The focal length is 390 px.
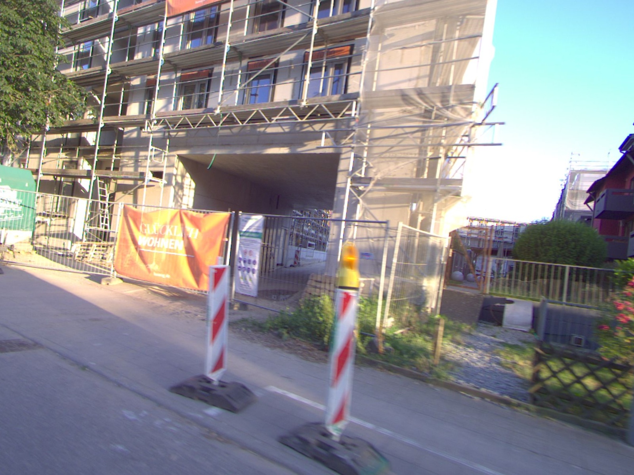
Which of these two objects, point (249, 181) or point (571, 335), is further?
point (249, 181)

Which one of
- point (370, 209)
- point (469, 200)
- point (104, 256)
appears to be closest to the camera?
point (469, 200)

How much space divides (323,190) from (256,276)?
10.2 metres

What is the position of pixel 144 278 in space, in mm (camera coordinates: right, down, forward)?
(-4114, 932, 9049)

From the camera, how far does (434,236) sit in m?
8.33

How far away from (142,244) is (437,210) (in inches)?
268

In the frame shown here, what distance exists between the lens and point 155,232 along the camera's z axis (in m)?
9.08

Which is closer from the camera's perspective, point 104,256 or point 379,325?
point 379,325

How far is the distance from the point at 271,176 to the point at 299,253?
515 inches

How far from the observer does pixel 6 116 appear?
41.3 feet

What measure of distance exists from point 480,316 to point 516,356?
10.5ft

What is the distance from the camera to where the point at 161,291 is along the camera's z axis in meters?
9.62

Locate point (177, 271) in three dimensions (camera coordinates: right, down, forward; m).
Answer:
(-3.18, 0.75, 8.67)

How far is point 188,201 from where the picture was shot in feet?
48.8

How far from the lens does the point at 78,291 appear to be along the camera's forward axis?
7.93 metres

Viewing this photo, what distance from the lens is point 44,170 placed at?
16575mm

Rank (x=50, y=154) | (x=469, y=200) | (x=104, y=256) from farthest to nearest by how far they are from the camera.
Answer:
(x=50, y=154) > (x=104, y=256) > (x=469, y=200)

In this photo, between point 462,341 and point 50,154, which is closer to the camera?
point 462,341

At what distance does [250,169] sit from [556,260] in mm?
10417

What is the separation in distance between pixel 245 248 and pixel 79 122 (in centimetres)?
1206

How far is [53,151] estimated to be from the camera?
18.5m

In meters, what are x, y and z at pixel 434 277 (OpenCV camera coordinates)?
(2.53, 0.84, 8.63)

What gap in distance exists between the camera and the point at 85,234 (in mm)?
14498
